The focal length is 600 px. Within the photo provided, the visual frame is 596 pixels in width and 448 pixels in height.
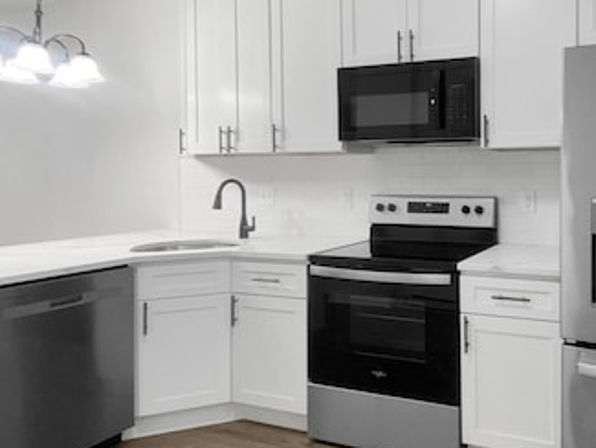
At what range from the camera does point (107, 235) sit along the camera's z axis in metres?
4.26

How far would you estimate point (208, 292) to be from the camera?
10.3 feet

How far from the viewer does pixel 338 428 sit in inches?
113

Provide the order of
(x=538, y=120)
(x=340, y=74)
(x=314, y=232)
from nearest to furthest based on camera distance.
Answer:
1. (x=538, y=120)
2. (x=340, y=74)
3. (x=314, y=232)

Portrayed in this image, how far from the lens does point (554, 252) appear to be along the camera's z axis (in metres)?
2.67

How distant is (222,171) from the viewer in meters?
3.99

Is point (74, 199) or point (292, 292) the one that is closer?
point (292, 292)

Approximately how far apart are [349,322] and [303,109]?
3.86 feet

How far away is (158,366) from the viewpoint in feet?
10.1

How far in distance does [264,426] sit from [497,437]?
125 centimetres

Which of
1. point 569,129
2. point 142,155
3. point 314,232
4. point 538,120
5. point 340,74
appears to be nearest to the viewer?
point 569,129

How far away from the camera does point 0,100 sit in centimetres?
516

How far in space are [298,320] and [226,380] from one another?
0.53m

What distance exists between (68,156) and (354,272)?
284 cm

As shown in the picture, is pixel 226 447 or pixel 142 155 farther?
pixel 142 155

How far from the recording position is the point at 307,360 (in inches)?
116

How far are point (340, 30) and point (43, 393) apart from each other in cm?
213

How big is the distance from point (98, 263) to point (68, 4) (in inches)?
106

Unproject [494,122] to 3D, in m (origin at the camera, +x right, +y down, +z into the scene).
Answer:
(0.91, -0.47, 2.67)

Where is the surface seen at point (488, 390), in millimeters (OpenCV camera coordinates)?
(803, 697, 2454)

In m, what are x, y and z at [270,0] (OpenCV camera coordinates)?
(-0.14, -1.22, 3.31)

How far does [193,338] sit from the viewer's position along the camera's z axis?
314cm

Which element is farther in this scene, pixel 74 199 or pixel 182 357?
pixel 74 199
